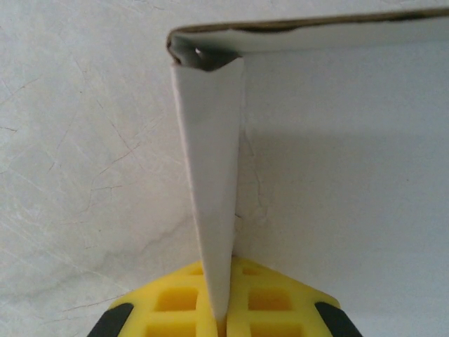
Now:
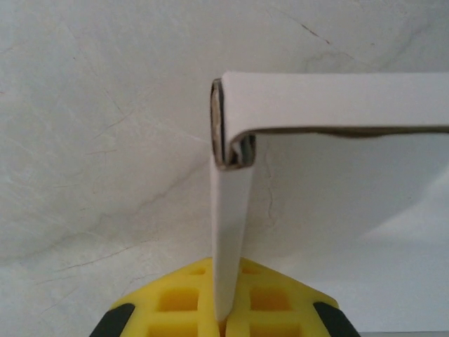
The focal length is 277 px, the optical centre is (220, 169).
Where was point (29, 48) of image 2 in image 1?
[40, 85]
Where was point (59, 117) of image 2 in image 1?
[67, 153]
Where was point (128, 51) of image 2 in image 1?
[134, 82]
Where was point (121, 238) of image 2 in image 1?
[127, 279]
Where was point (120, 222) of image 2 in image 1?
[125, 262]
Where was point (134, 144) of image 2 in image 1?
[140, 179]
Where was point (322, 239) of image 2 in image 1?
[355, 288]
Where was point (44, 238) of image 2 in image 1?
[51, 276]
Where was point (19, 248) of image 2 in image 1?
[28, 286]
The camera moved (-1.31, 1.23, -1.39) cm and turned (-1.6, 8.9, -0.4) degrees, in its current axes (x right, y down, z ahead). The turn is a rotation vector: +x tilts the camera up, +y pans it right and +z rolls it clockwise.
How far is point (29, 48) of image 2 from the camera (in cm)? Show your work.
In image 1: (40, 85)
Lens distortion: small
Corrected for the turn = (40, 85) rotated by (1.6, -8.9, 0.4) degrees = (-30, 64)
Shift in x = -30 - 29 = -59 px
Pixels from centre = -30 - 220 = -250 px
Depth = (focal length · move right - pixels from centre · move ahead) / shift = (277 · (-1.31) - (-250) · (-1.39)) / (-59) = (-362.87 - 347.5) / (-59) = -710.37 / (-59) = 12.0 cm
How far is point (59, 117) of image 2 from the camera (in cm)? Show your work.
In image 1: (67, 153)
Lens distortion: small
Corrected for the turn = (67, 153) rotated by (1.6, -8.9, 0.4) degrees = (5, 142)
Shift in x = 5 - 59 = -54 px
Pixels from centre = 5 - 220 = -215 px
Depth = (focal length · move right - pixels from centre · move ahead) / shift = (277 · (-1.31) - (-215) · (-1.39)) / (-54) = (-362.87 - 298.85) / (-54) = -661.72 / (-54) = 12.3 cm
